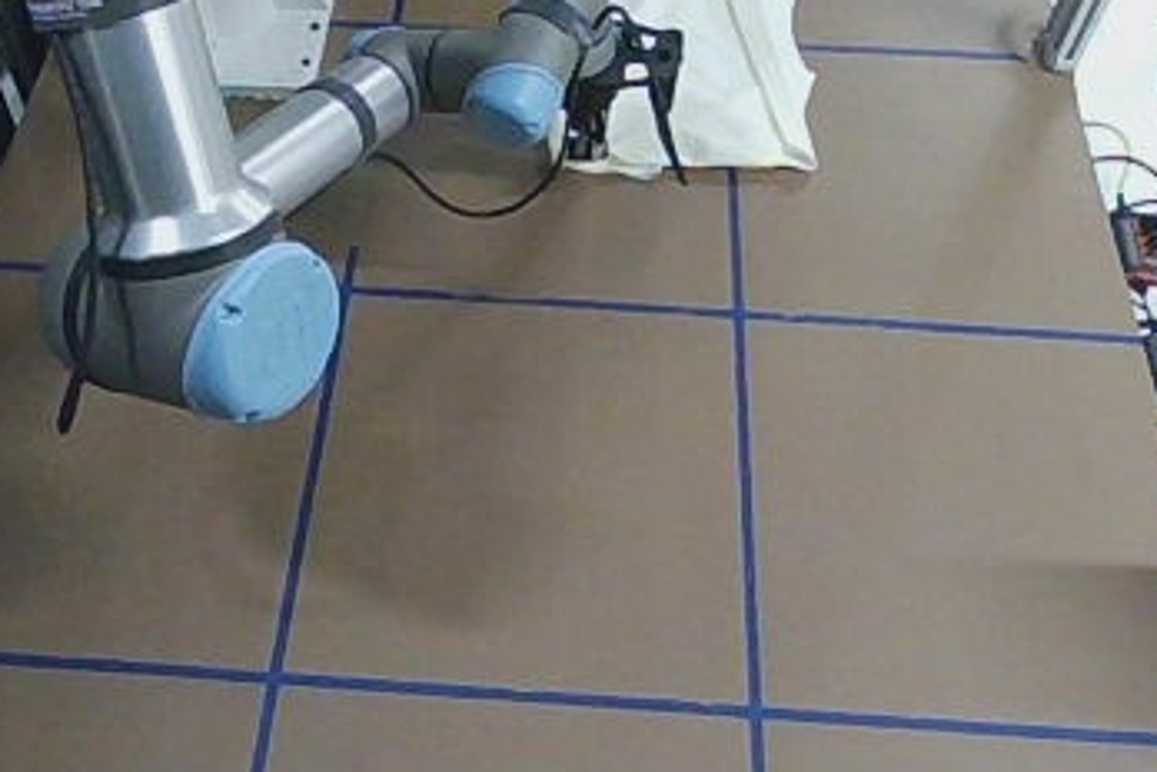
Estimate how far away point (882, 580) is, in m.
1.069
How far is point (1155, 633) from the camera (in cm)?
104.0
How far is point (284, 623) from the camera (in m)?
1.048
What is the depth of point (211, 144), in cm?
72.0
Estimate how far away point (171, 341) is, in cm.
73.8
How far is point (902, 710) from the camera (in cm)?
100.3
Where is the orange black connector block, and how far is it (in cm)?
(1145, 241), 137.5 cm
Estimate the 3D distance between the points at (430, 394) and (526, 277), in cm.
17.0
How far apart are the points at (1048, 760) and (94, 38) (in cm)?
88.2
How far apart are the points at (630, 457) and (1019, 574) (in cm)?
35.3
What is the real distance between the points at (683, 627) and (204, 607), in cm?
41.1
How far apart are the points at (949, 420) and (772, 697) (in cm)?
33.4
